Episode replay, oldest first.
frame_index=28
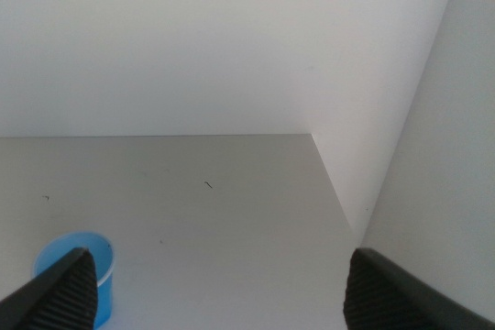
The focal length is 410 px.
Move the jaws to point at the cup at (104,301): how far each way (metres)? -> Left: 0.097 meters, then down: 0.182 meters
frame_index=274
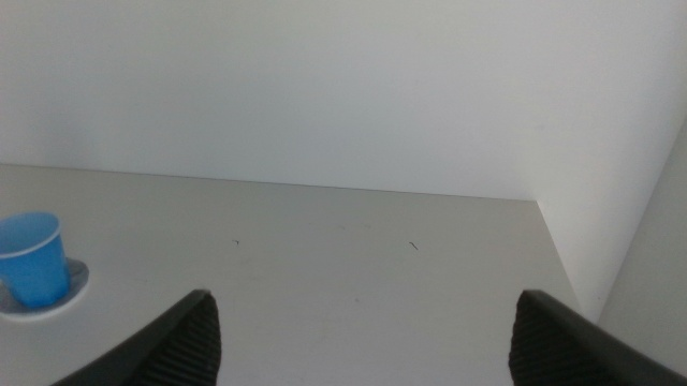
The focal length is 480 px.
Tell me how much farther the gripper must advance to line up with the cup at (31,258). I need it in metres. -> 0.285 meters
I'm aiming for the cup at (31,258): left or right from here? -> Left
